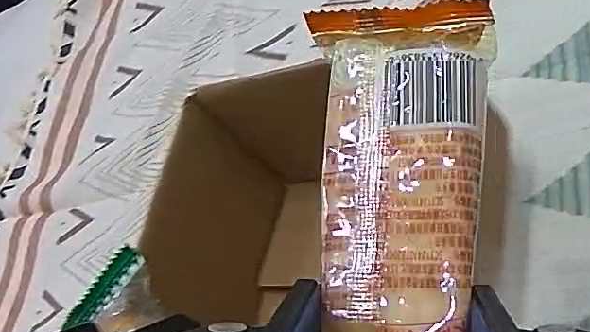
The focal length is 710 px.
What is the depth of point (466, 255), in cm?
13.5
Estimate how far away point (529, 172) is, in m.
0.37
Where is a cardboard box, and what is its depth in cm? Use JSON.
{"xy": [235, 212], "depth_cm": 39.4}
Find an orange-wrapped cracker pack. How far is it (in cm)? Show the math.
Pixel: (404, 139)
Opposite edges: (323, 198), (480, 195)
Size in the image = √((480 − 323)² + (198 − 195)²) = 157 px
Physical size ≈ 3.2 cm
Distance = focal length × physical size / size in the image = 710 × 3.2 / 157 = 14.5 cm
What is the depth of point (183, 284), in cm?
35.1
